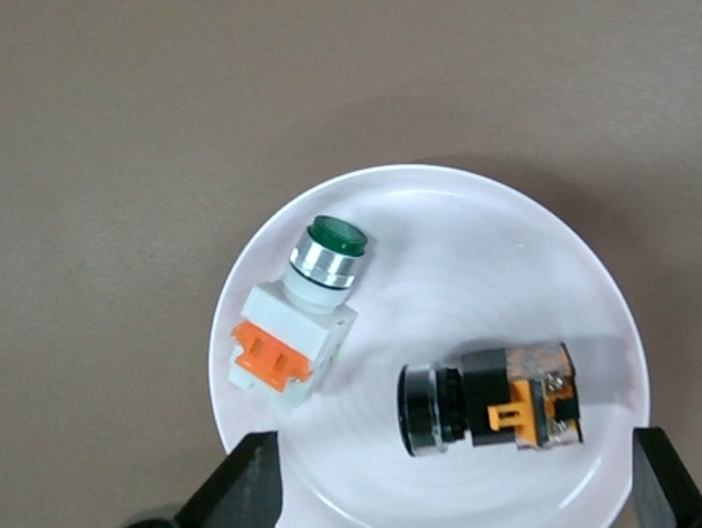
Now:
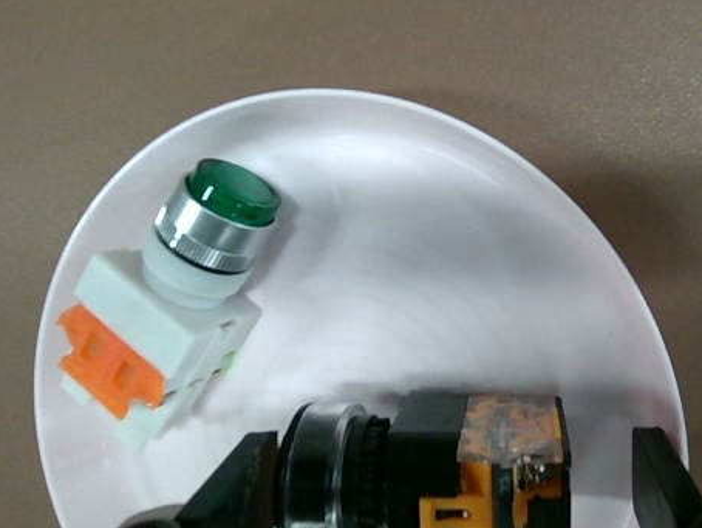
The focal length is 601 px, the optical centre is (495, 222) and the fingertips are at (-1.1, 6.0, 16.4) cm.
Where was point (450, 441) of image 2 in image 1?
[500, 373]
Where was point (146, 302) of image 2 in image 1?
[293, 313]
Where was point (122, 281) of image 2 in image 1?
[276, 301]
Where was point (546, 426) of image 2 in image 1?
[558, 358]
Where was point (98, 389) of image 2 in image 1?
[263, 374]
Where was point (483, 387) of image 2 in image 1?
[513, 343]
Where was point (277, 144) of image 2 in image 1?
[358, 201]
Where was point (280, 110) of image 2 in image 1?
[359, 181]
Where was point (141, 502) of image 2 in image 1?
[294, 446]
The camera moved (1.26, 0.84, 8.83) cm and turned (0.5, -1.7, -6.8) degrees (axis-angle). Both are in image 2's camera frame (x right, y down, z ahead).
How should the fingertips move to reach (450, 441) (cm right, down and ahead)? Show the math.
Same point in image 1: (500, 373)
Lens distortion: small
With the camera's turn undone = (500, 373) rotated by (-0.5, 1.7, 6.8) degrees = (500, 379)
Parallax in y = 379 − 441 = -62 px
Pixels from centre = 379 − 222 = 157 px
Depth = (focal length × move down − pixels from centre × move ahead) ÷ parallax = (601 × 0.84 − 157 × 8.83) ÷ (-62) = (504.84 − 1386.31) ÷ (-62) = -881.47 ÷ (-62) = 14.2 cm
Right of the camera = (x − centre x) × depth ÷ focal length = (450 − 495) × 14.2 ÷ 601 = -1.1 cm
Down from the camera = (y − centre y) × depth ÷ focal length = (441 − 222) × 14.2 ÷ 601 = 5.2 cm
Offset = (right, down, depth) − fingertips = (-1.1, 5.2, 14.2) − (-1.1, 6.0, 16.4) = (0.0, -0.8, -2.2) cm
If I closed now, would that point be between the fingertips? yes
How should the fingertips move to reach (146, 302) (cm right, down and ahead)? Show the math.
Same point in image 1: (293, 313)
Lens distortion: small
With the camera's turn undone = (293, 313) rotated by (-0.5, 1.7, 6.8) degrees = (303, 294)
Parallax in x = 303 − 146 = 157 px
Pixels from centre = 303 − 495 = -192 px
Depth = (focal length × move right − pixels from centre × move ahead) ÷ parallax = (601 × 1.26 − (-192) × 8.83) ÷ 157 = (757.26 − (-1695.36)) ÷ 157 = 2452.62 ÷ 157 = 15.6 cm
Right of the camera = (x − centre x) × depth ÷ focal length = (146 − 495) × 15.6 ÷ 601 = -9.1 cm
Down from the camera = (y − centre y) × depth ÷ focal length = (302 − 222) × 15.6 ÷ 601 = 2.1 cm
Offset = (right, down, depth) − fingertips = (-9.1, 2.1, 15.6) − (-1.1, 6.0, 16.4) = (-8.0, -3.9, -0.8) cm
If I closed now, would that point be between the fingertips? no
